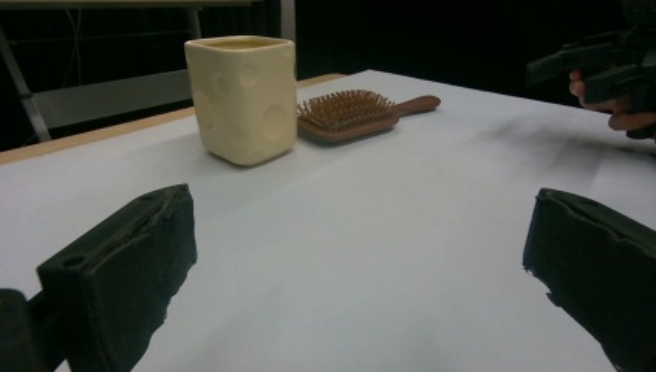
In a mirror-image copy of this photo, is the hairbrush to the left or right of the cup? left
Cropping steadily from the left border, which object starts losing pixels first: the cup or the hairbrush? the cup
